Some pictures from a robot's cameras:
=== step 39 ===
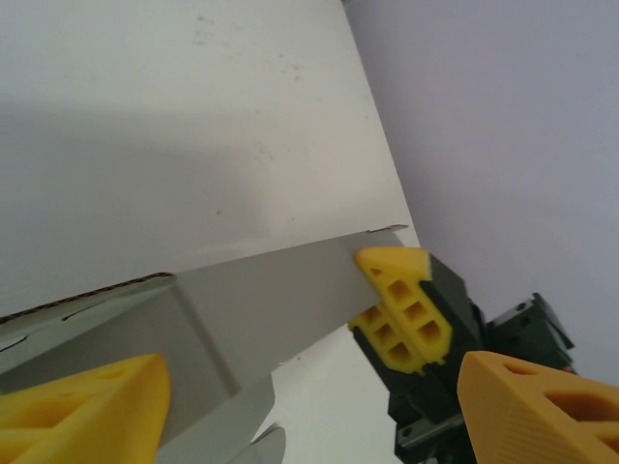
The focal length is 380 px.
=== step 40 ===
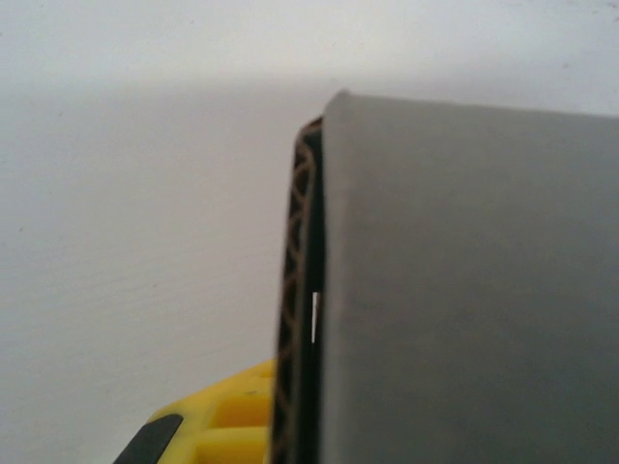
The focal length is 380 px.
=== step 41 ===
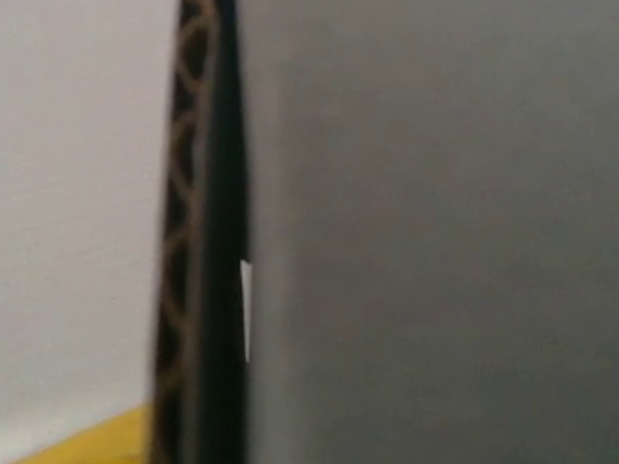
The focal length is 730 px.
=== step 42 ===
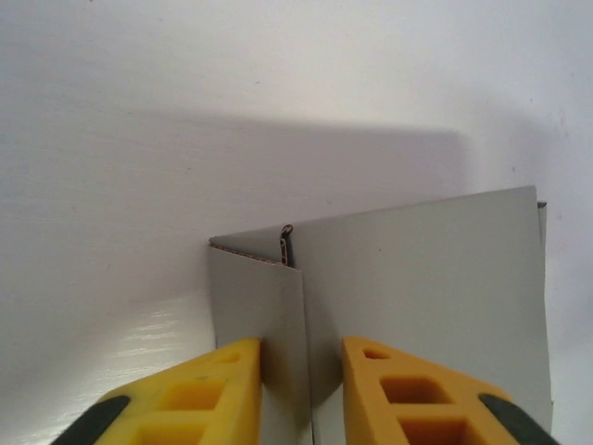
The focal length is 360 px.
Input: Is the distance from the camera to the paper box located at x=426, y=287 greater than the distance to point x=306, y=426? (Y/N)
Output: Y
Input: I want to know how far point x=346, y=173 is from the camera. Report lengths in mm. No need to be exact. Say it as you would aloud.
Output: one hundred forty-seven millimetres
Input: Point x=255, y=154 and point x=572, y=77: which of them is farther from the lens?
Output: point x=572, y=77
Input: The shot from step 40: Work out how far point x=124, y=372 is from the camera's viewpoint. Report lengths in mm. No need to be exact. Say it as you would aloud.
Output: one hundred twenty-nine millimetres
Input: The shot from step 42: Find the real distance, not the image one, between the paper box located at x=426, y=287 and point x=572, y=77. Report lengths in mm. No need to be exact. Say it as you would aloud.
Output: three hundred seventeen millimetres
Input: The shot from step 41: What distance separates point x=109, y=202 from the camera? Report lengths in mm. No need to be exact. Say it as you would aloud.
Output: one hundred seventy-six millimetres
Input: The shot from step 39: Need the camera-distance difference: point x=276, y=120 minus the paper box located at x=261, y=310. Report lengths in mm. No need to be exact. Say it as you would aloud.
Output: three hundred two millimetres
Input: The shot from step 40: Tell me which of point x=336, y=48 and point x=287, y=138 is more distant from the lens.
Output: point x=336, y=48
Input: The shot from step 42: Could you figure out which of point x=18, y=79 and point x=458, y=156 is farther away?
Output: point x=458, y=156
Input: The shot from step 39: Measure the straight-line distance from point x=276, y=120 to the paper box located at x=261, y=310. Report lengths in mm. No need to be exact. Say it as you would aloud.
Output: three hundred thirty-eight millimetres
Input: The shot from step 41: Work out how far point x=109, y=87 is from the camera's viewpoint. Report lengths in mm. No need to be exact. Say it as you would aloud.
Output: one hundred eighty-three millimetres
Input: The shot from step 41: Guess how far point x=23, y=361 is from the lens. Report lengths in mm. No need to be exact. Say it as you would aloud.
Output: one hundred fifty-eight millimetres
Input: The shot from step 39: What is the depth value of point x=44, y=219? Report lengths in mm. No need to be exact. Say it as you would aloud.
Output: two hundred eighteen millimetres
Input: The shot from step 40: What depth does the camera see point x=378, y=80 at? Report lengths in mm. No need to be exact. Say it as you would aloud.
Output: two hundred twelve millimetres
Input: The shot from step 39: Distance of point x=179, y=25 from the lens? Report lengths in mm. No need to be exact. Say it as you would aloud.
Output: three hundred thirty-eight millimetres
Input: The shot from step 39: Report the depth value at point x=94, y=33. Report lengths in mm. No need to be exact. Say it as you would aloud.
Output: two hundred seventy millimetres
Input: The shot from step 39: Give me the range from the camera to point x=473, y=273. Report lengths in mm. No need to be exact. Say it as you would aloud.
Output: seven hundred one millimetres
